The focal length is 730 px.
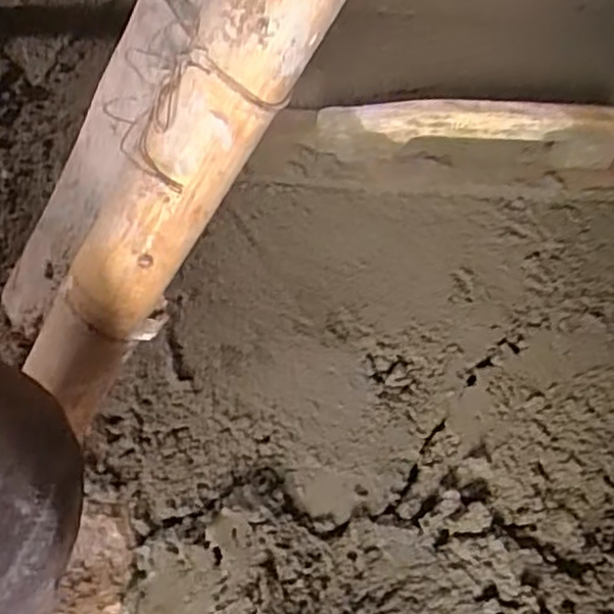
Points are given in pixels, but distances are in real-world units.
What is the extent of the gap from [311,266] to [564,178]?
260 mm

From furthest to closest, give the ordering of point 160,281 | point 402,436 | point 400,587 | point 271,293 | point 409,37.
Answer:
point 409,37
point 271,293
point 402,436
point 400,587
point 160,281

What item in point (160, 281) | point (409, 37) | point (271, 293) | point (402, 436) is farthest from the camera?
point (409, 37)

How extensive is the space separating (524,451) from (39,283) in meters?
0.40

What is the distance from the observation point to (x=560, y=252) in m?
0.68

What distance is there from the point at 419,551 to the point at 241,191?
37.3 centimetres

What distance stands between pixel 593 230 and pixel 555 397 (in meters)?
0.18

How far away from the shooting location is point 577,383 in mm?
615

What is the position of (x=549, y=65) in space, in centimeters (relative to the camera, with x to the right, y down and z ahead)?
(25.1, -25.0, 75.5)

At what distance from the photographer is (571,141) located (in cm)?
67.6

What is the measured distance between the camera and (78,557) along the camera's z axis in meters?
0.54

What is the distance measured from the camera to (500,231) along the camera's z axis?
0.69 meters

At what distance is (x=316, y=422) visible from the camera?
605 mm

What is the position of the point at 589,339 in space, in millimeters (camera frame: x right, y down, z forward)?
(248, 29, 634)

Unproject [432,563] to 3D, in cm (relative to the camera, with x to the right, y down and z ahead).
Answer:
(9.4, 19.3, 54.2)

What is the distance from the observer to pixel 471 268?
674mm

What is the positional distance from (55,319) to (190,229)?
0.09m

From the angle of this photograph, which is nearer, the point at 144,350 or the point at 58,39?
the point at 144,350

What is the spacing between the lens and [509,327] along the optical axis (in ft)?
2.12

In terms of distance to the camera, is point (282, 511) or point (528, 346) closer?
point (282, 511)

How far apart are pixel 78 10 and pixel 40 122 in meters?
0.15

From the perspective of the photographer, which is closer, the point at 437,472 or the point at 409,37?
the point at 437,472

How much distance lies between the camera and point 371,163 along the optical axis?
0.72m
